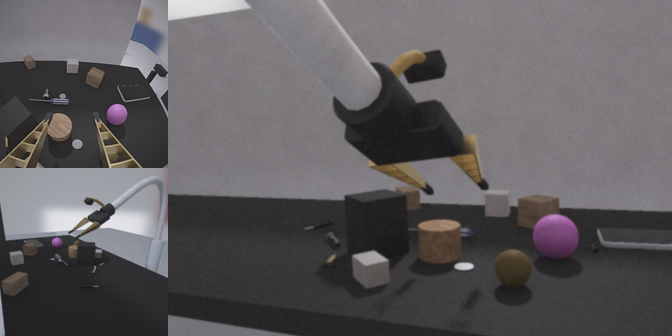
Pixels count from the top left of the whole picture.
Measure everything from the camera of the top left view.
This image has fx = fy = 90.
* **the coin at pixel column 77, row 144 or the bolt at pixel column 46, row 95 closer to end-of-arm tool:** The coin
* **the screwdriver left-right offset relative to the gripper:** 0.053 m left
* **end effector to the screwdriver axial:** 0.102 m
